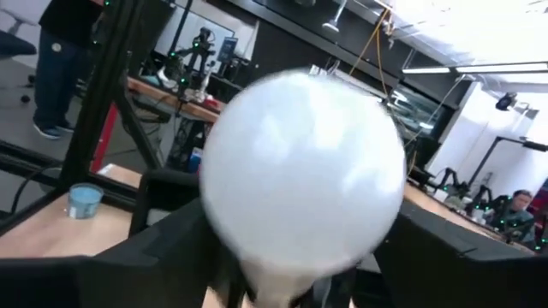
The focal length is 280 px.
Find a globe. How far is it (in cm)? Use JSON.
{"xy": [299, 179], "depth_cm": 6.6}
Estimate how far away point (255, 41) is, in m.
3.784
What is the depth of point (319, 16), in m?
4.067
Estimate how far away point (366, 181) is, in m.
0.067
